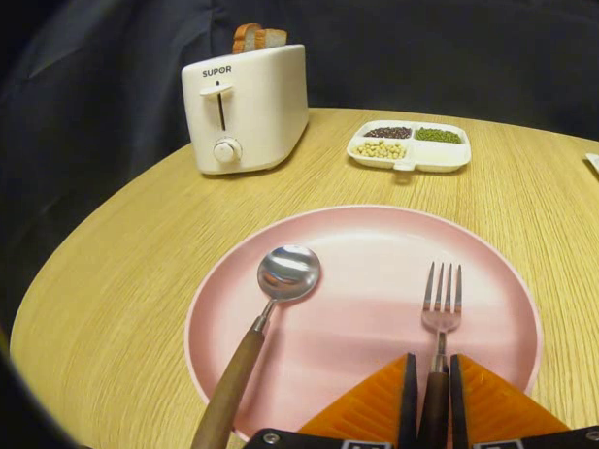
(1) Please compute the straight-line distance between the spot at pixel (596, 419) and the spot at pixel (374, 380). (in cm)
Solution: 13.9 centimeters
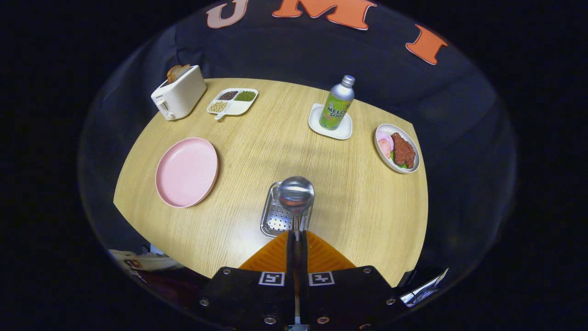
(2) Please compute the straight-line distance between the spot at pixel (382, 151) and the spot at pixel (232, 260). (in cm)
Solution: 52.2 centimeters
